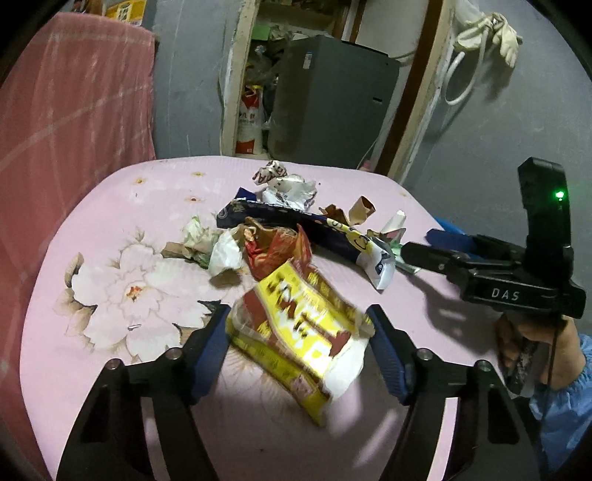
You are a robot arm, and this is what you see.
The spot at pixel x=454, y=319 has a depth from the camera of 14.8 cm.
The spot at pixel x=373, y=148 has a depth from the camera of 112.3 cm.
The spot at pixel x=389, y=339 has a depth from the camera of 8.3 cm.
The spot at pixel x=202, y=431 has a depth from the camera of 7.0 cm.
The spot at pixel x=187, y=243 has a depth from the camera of 13.7 cm.
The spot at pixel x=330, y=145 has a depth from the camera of 109.9 cm.
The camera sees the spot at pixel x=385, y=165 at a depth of 93.7 cm.
